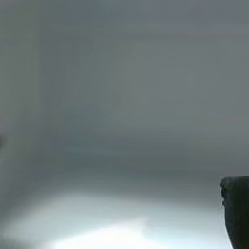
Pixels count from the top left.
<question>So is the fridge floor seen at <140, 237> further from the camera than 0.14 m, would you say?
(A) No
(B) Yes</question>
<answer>B</answer>
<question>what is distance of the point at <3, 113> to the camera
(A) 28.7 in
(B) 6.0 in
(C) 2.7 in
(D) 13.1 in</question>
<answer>D</answer>
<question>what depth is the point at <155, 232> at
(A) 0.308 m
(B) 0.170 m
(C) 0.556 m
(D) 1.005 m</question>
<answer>A</answer>
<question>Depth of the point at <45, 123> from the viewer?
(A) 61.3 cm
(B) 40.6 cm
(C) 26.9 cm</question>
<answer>B</answer>
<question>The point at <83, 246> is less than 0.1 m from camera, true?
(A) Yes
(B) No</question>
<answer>B</answer>
